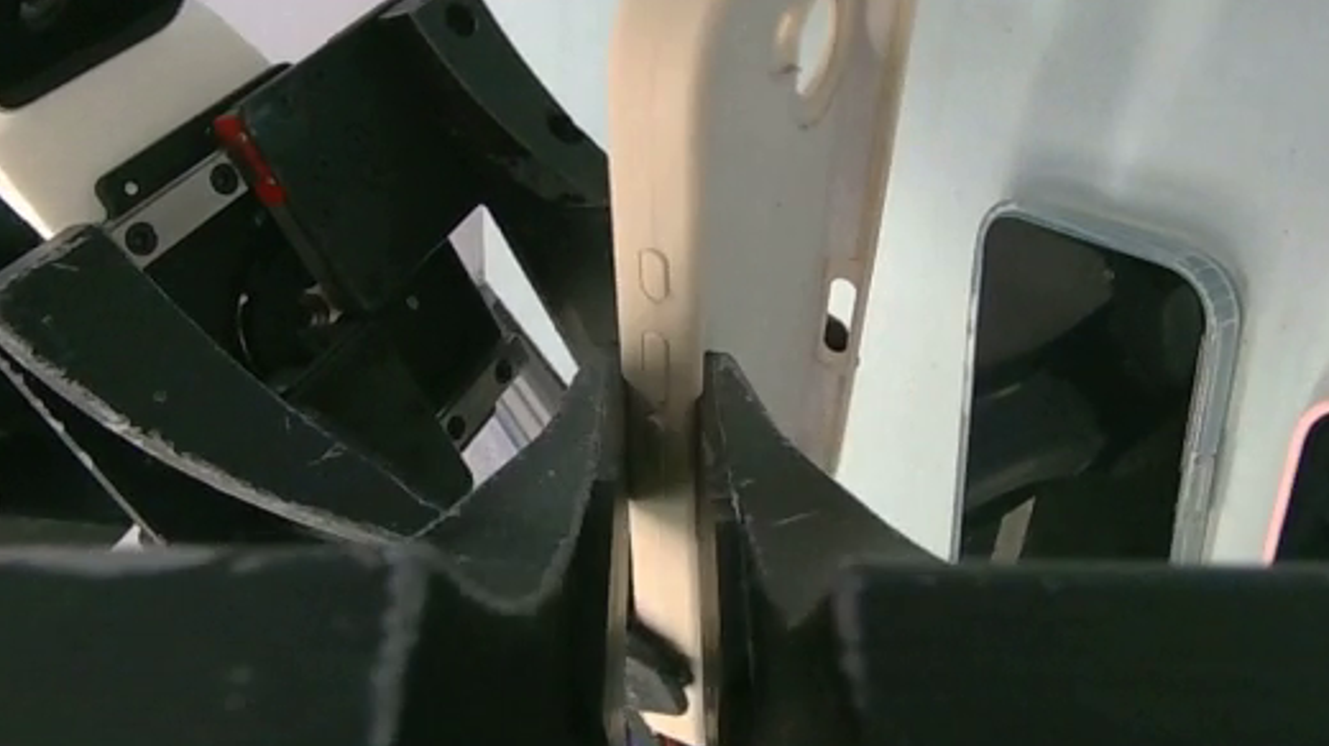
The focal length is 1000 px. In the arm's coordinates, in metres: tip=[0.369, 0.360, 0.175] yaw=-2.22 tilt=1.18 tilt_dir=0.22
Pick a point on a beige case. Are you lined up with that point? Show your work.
Beige case: at (770, 6)
Going straight down, the gripper lands at: (1282, 243)
Offset right in the image ~ 0.018 m, ignoring height (the point only appears left of the landing spot because of the viewpoint)
Offset up in the image ~ 0.053 m
Image right, in the arm's axes = (cos(yaw), sin(yaw)) = (cos(-2.22), sin(-2.22)) = (-0.605, -0.797)
Image up, in the arm's axes = (-sin(yaw), cos(yaw)) = (0.797, -0.605)
Move = offset right * image right + offset up * image up = 0.018 * (-0.605, -0.797) + 0.053 * (0.797, -0.605) = (0.031, -0.046) m
New position = tip + move = (0.369, 0.360) + (0.031, -0.046) = (0.400, 0.314) m
Length of the move = sqrt(0.031**2 + (-0.046)**2) = 0.055 m
Lined up (within 0.02 m)? 0.055 >= 0.02, so no
